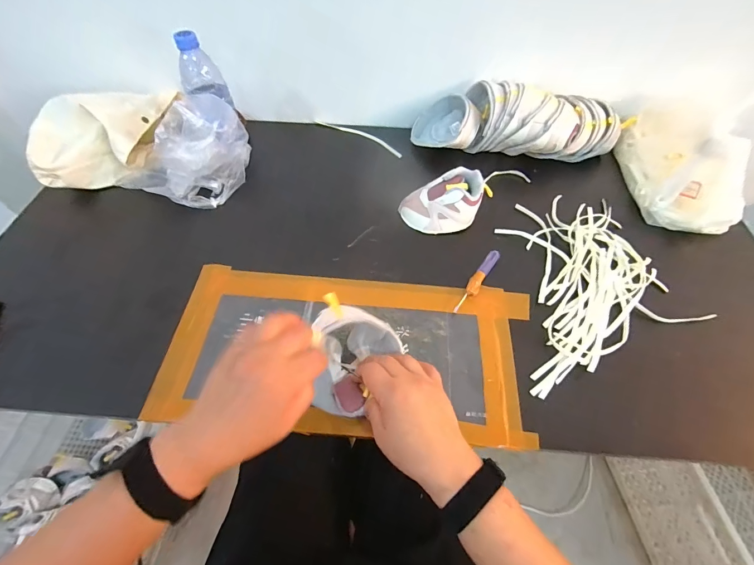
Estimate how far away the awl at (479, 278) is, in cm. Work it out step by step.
Edges: (496, 250), (457, 313)
Physical size: about 10.5 cm
Size in pixels = sqrt((496 - 457)^2 + (313 - 250)^2) = 74 px
Focal length: about 340 px
Distance = focal length * physical size / size in pixels = 340 * 10.5 / 74 = 48.2 cm
